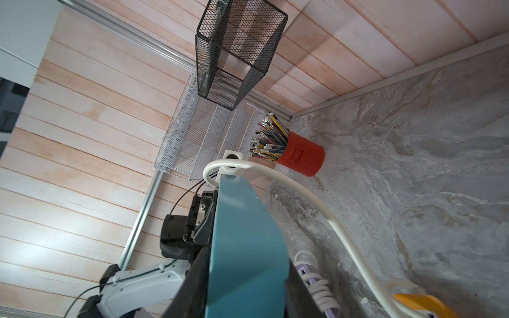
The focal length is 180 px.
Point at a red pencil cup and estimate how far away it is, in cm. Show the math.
Pixel: (303, 157)
Edge pixels: (295, 170), (309, 140)
Span in the image = sqrt((309 - 295)**2 + (170 - 140)**2) = 33 px
Actual span ~ 8.6 cm
Distance from the camera = focal length * actual span / span in the image = 180 * 8.6 / 33 = 46.9 cm
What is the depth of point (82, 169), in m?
0.661
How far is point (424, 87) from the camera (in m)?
0.299
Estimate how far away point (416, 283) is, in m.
0.229
